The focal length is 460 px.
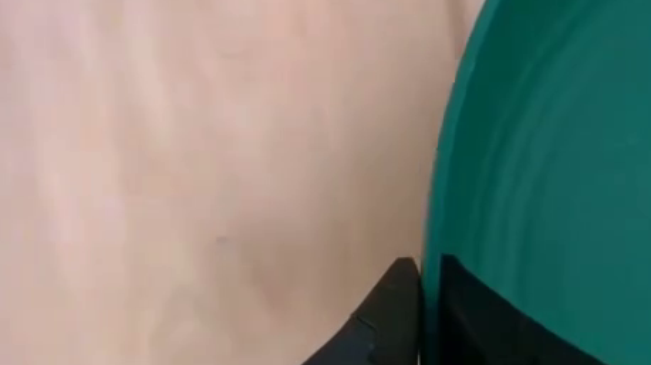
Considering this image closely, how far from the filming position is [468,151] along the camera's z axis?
0.117 metres

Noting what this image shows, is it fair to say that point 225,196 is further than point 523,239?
Yes

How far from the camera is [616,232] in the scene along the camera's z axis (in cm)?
12.8

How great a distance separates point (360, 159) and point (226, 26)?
0.215 feet

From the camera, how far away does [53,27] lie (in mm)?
172

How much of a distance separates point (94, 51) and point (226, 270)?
3.49 inches

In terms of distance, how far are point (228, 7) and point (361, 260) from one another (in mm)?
100

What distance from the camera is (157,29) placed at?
16.9 cm

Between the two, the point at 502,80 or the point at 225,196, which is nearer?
the point at 502,80

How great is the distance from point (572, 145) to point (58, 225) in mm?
172

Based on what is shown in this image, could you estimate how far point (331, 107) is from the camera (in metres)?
0.164

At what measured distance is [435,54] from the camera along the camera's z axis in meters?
0.161

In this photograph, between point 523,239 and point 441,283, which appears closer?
point 441,283

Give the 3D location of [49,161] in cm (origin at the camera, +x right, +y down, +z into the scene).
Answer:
(-9.5, -0.7, 17.2)

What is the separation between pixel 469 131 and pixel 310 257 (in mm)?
75

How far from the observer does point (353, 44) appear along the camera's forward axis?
164mm

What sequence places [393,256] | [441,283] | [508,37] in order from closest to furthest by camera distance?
[441,283] → [508,37] → [393,256]

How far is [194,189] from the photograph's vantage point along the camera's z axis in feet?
0.549

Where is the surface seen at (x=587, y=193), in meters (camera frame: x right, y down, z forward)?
(0.077, 0.003, 0.127)

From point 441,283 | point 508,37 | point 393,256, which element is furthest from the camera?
point 393,256

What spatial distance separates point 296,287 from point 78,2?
4.89 inches

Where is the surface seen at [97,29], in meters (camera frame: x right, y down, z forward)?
(-0.078, -0.053, 0.171)

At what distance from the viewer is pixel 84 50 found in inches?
6.74
